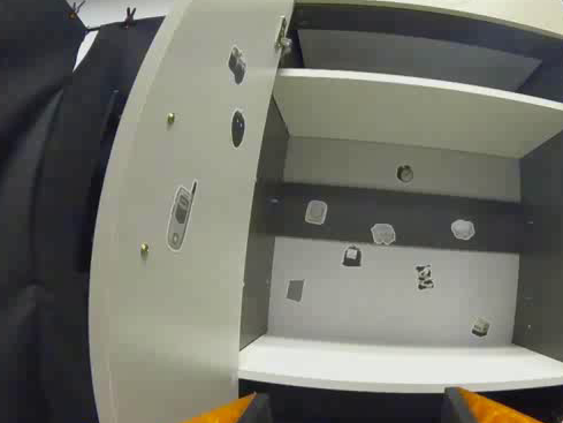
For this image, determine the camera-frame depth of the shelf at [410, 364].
0.504 meters
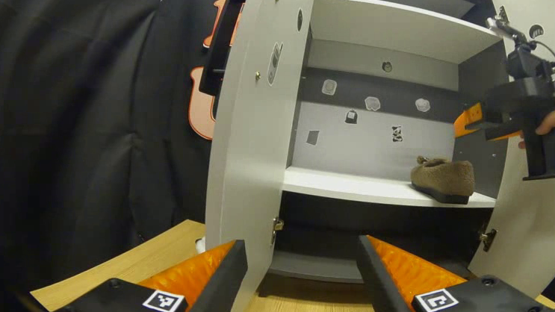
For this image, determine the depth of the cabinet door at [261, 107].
0.260 meters
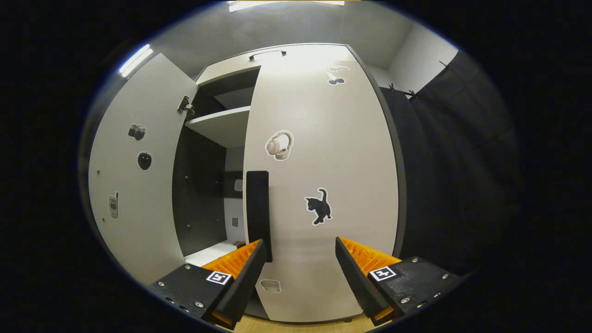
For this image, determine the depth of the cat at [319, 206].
0.211 meters
